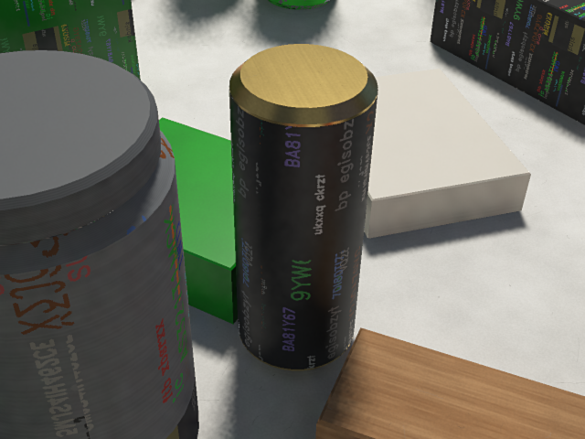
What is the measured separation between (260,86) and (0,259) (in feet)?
0.362

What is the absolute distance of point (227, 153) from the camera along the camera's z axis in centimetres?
41.1

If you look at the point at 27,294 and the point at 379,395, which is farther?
the point at 379,395

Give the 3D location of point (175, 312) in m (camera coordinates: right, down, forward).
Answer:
(-0.038, 0.030, 0.255)

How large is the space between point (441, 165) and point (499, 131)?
0.307ft

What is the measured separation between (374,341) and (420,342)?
0.157ft

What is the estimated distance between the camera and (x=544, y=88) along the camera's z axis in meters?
0.517

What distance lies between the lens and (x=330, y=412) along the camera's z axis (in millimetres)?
294

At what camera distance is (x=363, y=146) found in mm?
280

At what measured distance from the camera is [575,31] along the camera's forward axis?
18.96 inches

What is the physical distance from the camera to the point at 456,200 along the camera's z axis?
1.363 feet

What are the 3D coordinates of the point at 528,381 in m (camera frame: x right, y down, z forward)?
(0.092, 0.063, 0.307)

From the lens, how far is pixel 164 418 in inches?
10.68

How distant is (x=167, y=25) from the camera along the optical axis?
60.1 cm

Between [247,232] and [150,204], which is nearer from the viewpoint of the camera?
[150,204]

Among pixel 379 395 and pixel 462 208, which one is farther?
pixel 462 208

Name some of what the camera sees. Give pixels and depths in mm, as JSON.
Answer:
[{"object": "box", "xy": [436, 159], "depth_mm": 426}]

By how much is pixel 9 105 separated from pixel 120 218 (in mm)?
48
